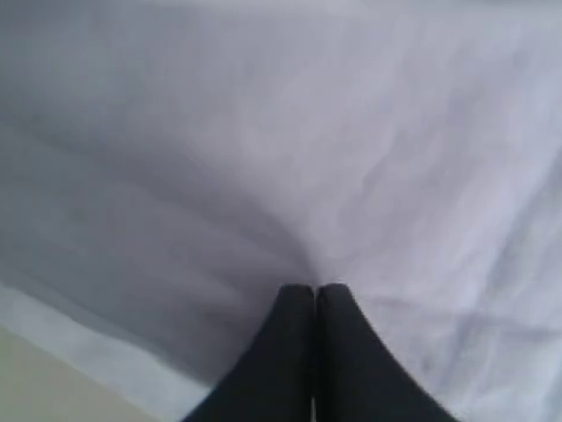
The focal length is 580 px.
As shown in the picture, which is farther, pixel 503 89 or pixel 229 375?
pixel 503 89

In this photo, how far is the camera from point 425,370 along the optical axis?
0.440 ft

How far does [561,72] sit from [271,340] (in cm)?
8.8

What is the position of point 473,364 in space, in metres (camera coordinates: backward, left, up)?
(-0.133, -0.043, -0.035)

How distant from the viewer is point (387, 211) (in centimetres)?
13.2

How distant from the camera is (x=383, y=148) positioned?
0.131m

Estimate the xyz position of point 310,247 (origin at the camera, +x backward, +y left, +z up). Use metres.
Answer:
(-0.135, -0.007, -0.008)

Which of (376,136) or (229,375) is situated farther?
(376,136)

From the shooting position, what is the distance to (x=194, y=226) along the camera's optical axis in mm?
137

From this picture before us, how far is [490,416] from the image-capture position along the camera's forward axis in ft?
0.438

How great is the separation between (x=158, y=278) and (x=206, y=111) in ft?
0.133

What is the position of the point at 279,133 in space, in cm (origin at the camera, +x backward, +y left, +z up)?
(-13.4, 0.0, 1.8)

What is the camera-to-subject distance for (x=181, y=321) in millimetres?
140

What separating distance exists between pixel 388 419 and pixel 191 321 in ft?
0.247

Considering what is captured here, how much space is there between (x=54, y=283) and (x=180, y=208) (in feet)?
0.114

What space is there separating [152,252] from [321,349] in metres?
0.055

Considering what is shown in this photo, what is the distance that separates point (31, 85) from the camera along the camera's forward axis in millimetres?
139

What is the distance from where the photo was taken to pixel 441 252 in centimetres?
13.2

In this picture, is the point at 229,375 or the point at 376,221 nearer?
the point at 229,375

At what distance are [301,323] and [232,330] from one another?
4.3cm

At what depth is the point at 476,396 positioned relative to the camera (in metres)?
0.133
